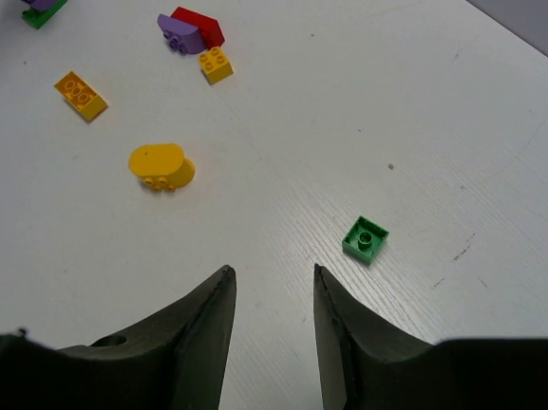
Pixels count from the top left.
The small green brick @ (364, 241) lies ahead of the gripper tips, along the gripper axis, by 13.8 cm.
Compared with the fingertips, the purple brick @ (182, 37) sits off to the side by 12.9 cm left.
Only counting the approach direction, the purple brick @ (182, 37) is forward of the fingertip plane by 39.3 cm.
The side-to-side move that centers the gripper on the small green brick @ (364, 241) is 7.6 cm right.
